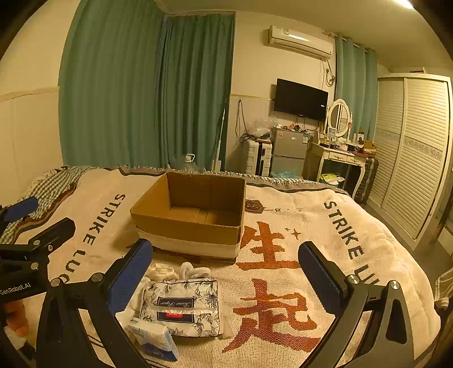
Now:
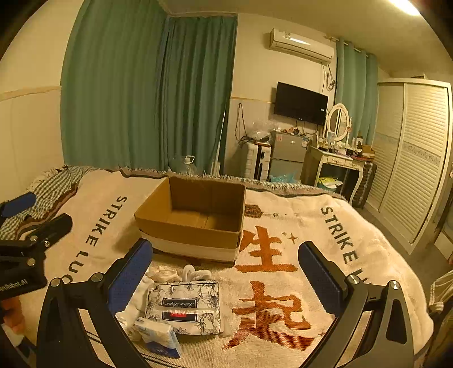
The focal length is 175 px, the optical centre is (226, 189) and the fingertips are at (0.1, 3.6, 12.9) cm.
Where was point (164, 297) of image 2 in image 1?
[159, 296]
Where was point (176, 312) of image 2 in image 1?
[172, 313]
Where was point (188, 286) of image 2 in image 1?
[185, 284]
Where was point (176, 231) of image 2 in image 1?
[173, 227]
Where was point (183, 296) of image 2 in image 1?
[179, 295]
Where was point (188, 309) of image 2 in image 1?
[185, 309]
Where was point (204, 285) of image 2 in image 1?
[202, 283]
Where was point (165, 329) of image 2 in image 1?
[159, 330]
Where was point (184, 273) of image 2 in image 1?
[181, 271]
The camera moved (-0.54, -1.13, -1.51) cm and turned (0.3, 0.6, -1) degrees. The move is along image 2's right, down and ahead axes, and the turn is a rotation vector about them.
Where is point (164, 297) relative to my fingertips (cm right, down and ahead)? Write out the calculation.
Same point in image 1: (159, 296)
Lens distortion: too large to triangulate
Depth ≈ 20.7 cm
Right of the camera ≈ -8.9 cm
Down from the camera ≈ 15.6 cm
Offset = (right, down, depth) − fingertips = (-8.9, 15.6, 20.7) − (0.1, 3.6, 12.9) = (-9.0, 12.0, 7.8) cm
Would closing now pinch that exact spot? no
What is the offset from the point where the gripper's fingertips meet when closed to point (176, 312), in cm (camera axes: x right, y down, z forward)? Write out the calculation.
Same point in image 1: (172, 313)
Lens distortion: too large to triangulate
Depth ≈ 18.8 cm
Right of the camera ≈ -6.8 cm
Down from the camera ≈ 16.8 cm
Offset = (right, down, depth) − fingertips = (-6.8, 16.8, 18.8) − (0.1, 3.6, 12.9) = (-6.9, 13.2, 5.9) cm
Would closing now pinch that exact spot? no
